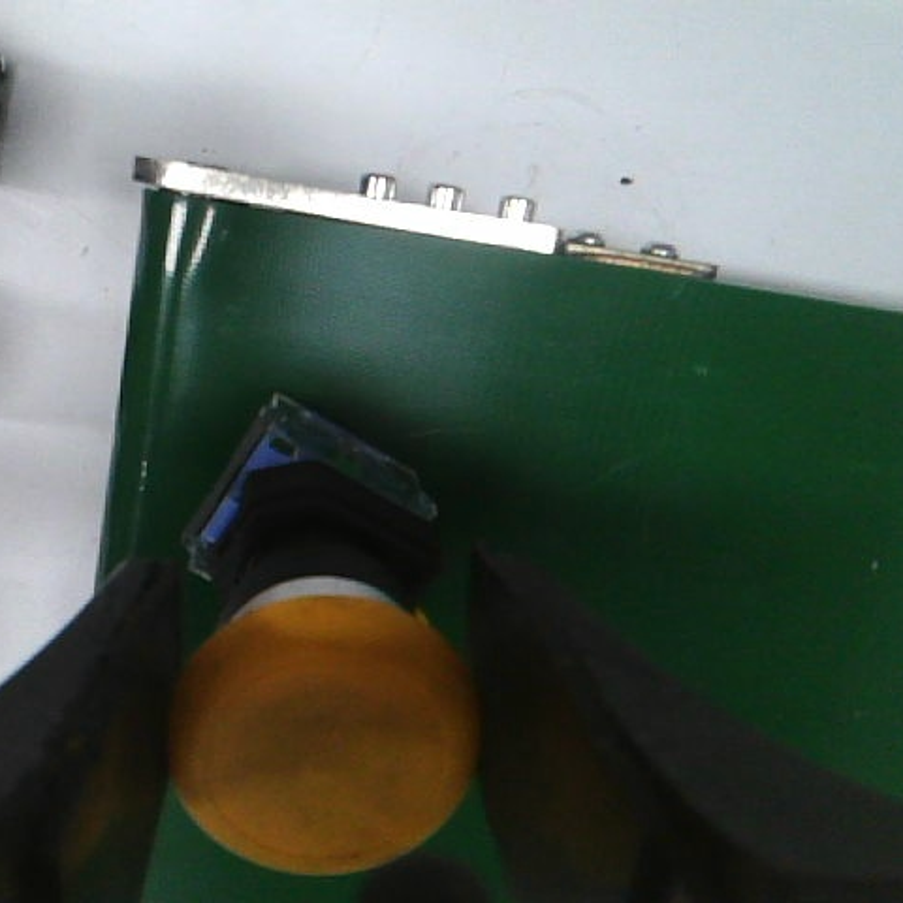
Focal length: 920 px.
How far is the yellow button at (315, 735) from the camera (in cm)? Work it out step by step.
Real span ≈ 3.7 cm
Endpoints: (170, 735), (476, 735)
Span in pixels = 476 - 170 = 306 px
Depth = focal length × real span / span in pixels = 920 × 3.7 / 306 = 11.1 cm
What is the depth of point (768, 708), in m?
0.201
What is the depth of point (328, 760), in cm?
10.8
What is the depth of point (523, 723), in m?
0.104
